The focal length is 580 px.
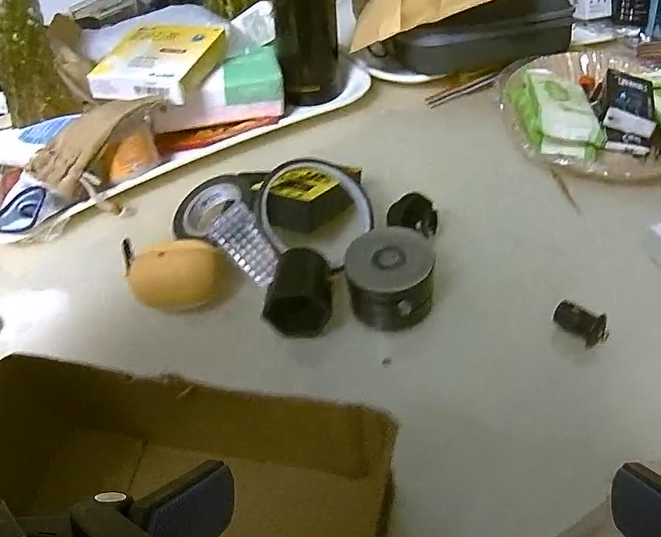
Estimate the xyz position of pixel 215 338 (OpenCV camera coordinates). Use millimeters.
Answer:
(-80, 47, 395)

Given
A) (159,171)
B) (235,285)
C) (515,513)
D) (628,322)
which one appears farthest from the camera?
(159,171)

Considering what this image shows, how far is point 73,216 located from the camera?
0.52 m

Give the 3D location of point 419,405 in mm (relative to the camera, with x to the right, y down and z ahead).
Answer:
(53, 82, 337)

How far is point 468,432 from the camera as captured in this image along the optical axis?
320mm

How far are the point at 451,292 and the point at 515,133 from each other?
0.685 feet

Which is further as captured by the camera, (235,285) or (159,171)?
(159,171)

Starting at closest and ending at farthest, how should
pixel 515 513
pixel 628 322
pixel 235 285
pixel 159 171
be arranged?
pixel 515 513
pixel 628 322
pixel 235 285
pixel 159 171

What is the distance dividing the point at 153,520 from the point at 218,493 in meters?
0.02

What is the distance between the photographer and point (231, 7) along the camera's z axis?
62.4 centimetres

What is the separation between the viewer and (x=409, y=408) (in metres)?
0.34

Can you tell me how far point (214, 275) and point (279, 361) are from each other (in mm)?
77

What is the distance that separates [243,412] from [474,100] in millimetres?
439

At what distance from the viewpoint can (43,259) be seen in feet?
1.59

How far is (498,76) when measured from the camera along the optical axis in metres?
0.60

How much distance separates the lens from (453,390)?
341 millimetres

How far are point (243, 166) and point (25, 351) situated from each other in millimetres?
257

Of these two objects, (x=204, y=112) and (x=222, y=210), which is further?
(x=204, y=112)

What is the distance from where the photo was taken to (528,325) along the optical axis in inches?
14.48

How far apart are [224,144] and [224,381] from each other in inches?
9.98

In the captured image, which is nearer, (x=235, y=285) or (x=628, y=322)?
(x=628, y=322)

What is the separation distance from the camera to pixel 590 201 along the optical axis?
0.45m

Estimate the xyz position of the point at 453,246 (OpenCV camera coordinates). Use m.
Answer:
(0.092, -0.017, 0.429)
